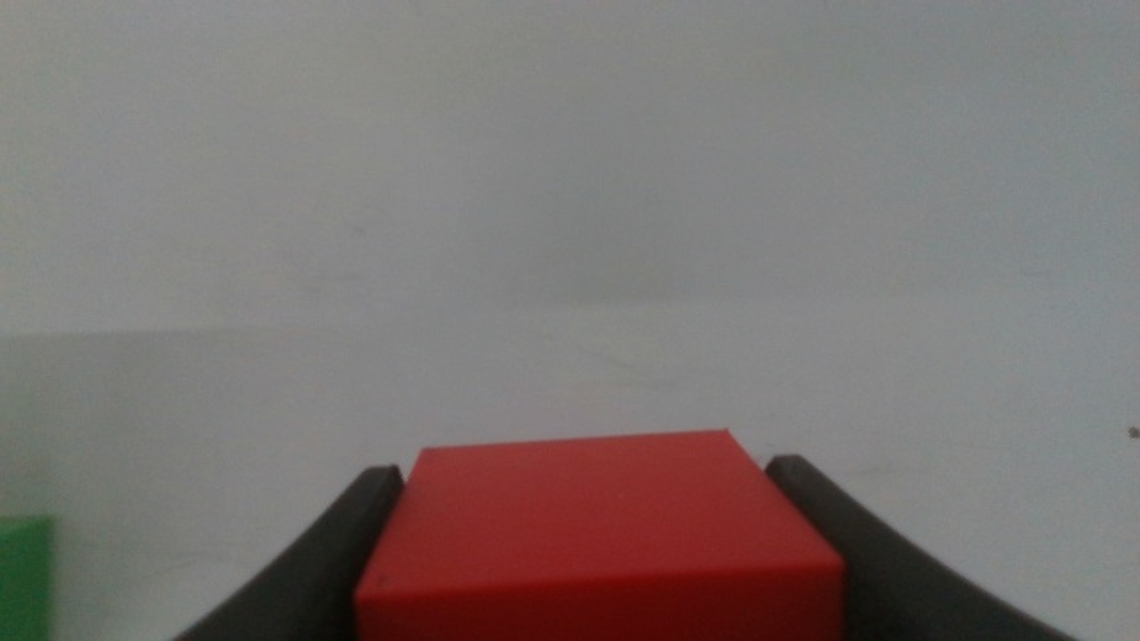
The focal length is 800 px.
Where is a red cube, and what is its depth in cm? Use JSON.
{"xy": [615, 536], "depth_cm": 10.3}
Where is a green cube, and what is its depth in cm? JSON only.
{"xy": [25, 533], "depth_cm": 20.1}
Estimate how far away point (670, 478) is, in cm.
13.7
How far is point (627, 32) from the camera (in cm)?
22.4
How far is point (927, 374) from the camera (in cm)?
22.0
